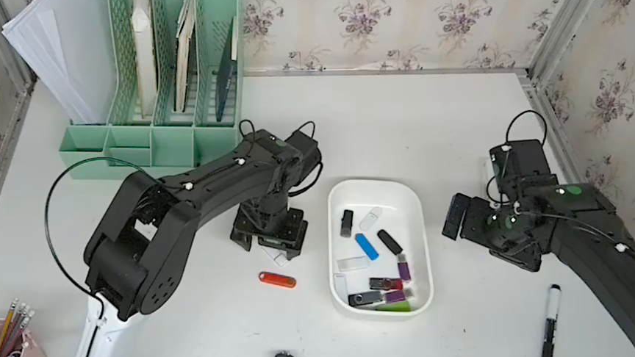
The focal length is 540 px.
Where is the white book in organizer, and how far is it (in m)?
(142, 20), 0.941 m
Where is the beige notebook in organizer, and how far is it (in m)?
(184, 62), 1.044 m
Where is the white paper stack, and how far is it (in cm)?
(64, 33), 96.5 cm
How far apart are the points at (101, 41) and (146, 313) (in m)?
0.65
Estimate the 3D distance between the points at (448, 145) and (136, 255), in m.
0.77
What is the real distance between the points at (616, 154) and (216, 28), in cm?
84.1
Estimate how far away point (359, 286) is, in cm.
90.8
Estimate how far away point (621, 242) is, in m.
0.53
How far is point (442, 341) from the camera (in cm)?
86.1
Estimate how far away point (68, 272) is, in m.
0.51
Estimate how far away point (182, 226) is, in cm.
53.7
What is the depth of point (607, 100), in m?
1.06
